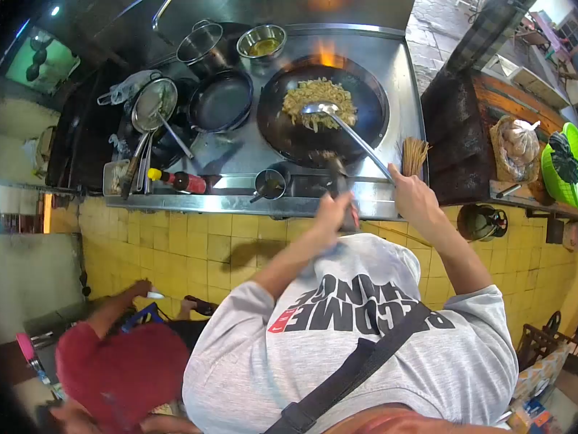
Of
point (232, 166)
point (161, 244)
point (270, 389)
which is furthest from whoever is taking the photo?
point (161, 244)

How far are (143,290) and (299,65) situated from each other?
110.6 cm

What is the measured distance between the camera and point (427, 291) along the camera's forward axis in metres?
1.207

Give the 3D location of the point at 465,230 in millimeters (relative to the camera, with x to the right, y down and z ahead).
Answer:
(1109, 92, 1077)

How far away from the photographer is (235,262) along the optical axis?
56.52 inches

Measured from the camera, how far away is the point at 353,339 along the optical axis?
0.201 m

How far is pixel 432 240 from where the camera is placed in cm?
32.7

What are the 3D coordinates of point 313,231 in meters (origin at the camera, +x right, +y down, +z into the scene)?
(0.045, 0.026, 0.411)

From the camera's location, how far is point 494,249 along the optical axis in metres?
0.851

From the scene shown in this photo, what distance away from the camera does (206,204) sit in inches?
30.99

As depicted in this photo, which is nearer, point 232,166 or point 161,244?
point 232,166

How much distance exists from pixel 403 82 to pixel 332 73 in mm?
307

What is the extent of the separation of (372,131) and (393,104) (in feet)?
0.706

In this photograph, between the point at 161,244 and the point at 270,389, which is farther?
the point at 161,244

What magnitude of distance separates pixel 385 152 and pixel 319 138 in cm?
24.1

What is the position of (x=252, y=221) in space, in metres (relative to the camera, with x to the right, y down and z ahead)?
(-0.240, 0.030, 1.444)

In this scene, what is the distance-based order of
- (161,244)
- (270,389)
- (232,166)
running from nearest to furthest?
(270,389)
(232,166)
(161,244)

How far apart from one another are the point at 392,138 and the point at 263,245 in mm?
1012

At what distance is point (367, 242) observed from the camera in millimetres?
474

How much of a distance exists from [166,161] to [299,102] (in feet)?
1.910

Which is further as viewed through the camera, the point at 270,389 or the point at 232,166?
the point at 232,166

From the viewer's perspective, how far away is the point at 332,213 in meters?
0.414

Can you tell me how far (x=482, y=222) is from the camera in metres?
0.970
